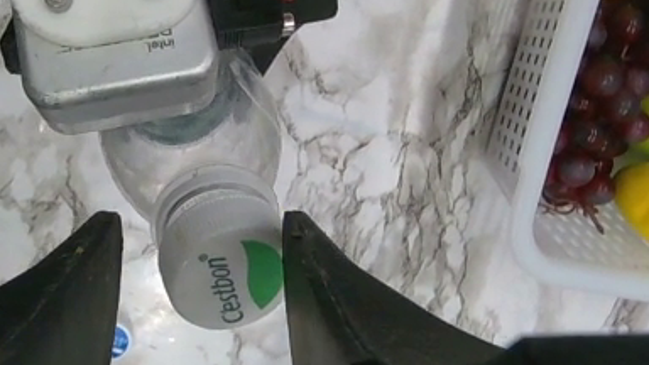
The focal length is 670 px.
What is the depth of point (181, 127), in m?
0.176
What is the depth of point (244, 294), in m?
0.153
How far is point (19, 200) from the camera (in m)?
0.412
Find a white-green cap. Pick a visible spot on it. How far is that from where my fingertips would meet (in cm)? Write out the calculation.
Where the fingertips would meet: pixel (200, 226), depth ≈ 14.9 cm
White-green cap: pixel (220, 267), depth ≈ 15.0 cm
Forward = object depth - fingertip depth = 15.0 - 14.9 = 0.1 cm
Right of the fingertips ≈ 0.4 cm
Down from the fingertips ≈ 0.9 cm
Distance = √(forward² + right² + down²) = √(0.1² + 0.4² + 0.9²) = 1.0 cm
